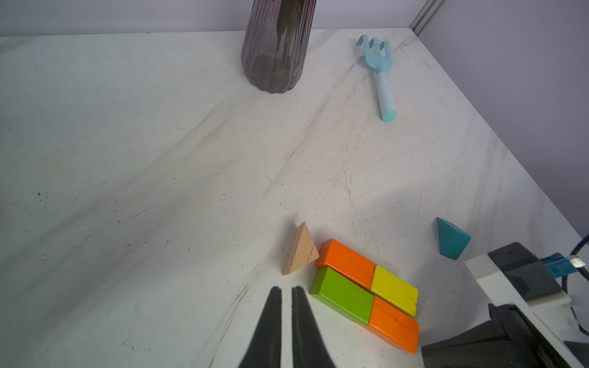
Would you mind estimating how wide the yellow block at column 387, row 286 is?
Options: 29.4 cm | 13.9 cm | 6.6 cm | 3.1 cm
3.1 cm
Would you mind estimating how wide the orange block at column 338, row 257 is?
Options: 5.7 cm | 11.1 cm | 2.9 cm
2.9 cm
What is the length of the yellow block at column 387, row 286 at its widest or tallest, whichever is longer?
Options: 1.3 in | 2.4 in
2.4 in
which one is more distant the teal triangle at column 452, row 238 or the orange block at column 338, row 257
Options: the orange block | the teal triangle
the teal triangle
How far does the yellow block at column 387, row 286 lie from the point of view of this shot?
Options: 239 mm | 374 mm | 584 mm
239 mm
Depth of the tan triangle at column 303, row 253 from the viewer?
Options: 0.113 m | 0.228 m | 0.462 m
0.228 m
